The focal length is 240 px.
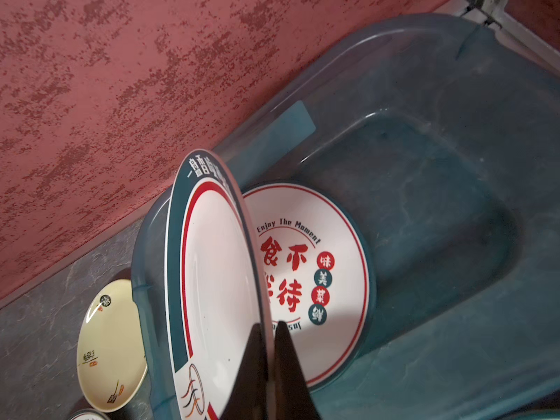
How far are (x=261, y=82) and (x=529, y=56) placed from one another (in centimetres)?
30.6

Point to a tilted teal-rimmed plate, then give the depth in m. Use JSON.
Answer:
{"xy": [216, 284], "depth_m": 0.159}

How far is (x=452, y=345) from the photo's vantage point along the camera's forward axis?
20.7 cm

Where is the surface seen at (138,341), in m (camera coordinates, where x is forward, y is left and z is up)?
(0.318, 0.198, -0.171)

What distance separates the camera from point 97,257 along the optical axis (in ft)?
1.309

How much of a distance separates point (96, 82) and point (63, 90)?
0.102 ft

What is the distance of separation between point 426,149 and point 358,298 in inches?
6.12

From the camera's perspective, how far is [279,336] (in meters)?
0.082

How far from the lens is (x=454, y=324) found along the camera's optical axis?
0.209m

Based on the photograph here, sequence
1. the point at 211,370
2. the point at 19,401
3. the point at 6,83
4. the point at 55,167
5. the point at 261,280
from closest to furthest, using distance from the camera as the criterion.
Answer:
the point at 261,280 → the point at 211,370 → the point at 6,83 → the point at 55,167 → the point at 19,401

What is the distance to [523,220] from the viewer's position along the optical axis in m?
0.208

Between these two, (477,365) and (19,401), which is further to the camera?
(19,401)

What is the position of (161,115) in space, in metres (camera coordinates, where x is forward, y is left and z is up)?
(0.278, 0.146, 0.109)

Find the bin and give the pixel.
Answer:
(386, 72)

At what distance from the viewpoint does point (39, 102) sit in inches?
8.41

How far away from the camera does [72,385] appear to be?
346mm

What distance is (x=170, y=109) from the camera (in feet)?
0.907

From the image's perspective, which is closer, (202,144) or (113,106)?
(113,106)

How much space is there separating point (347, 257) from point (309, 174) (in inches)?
4.00
